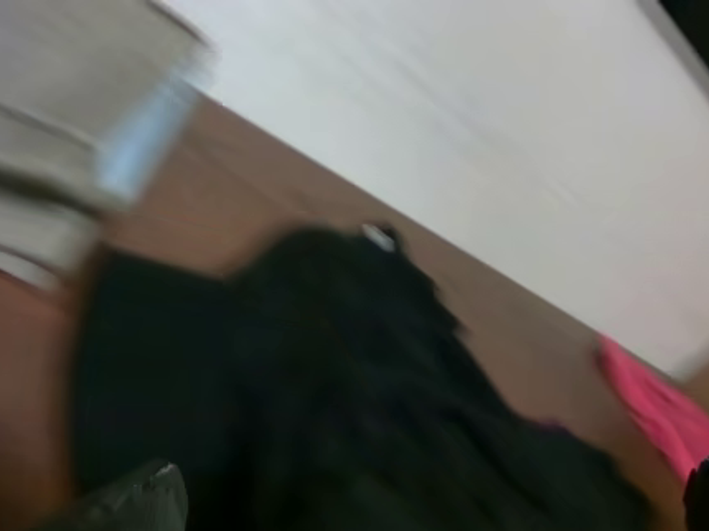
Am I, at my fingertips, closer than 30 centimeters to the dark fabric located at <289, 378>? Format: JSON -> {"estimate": true}
